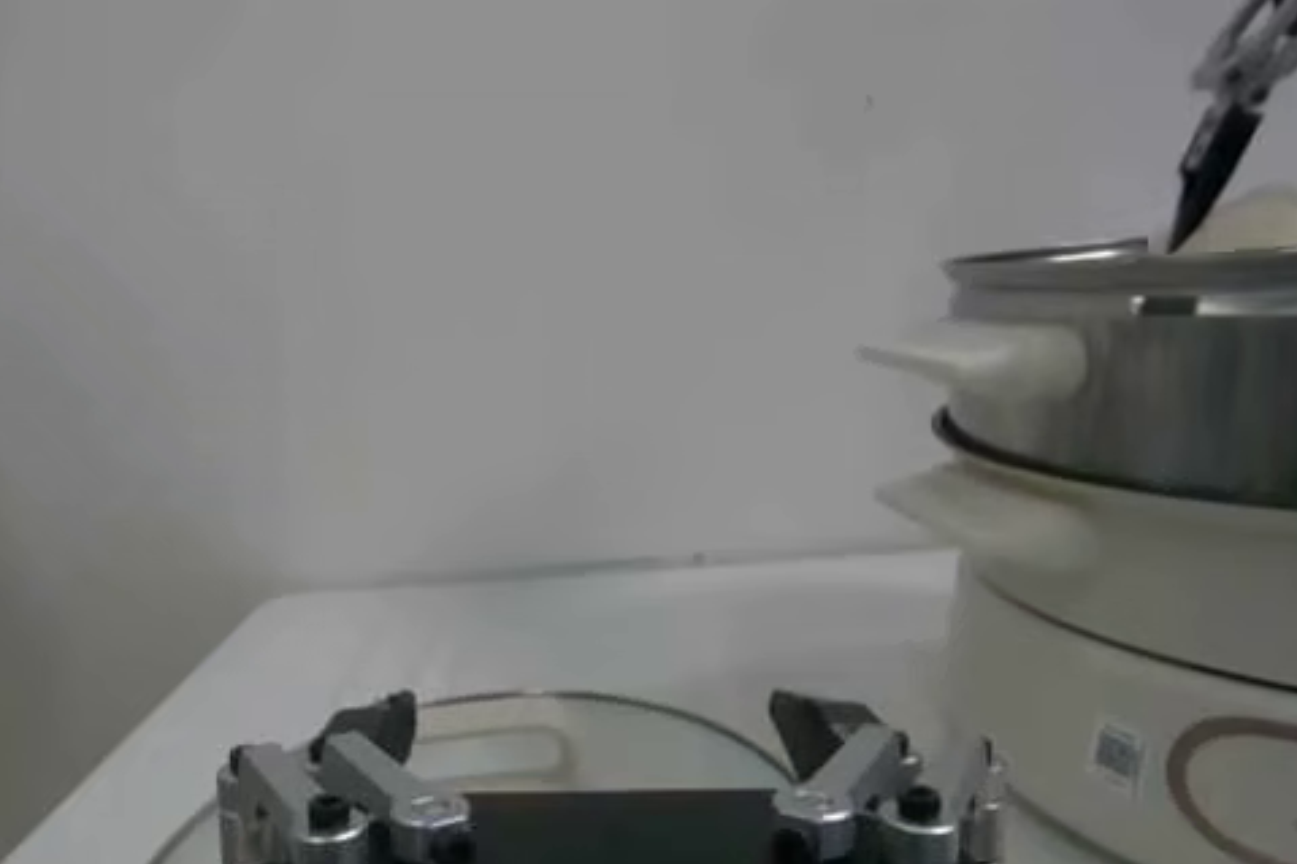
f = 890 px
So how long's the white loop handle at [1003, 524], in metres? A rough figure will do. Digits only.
0.08
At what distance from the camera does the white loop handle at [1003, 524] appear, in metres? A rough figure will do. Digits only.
0.32
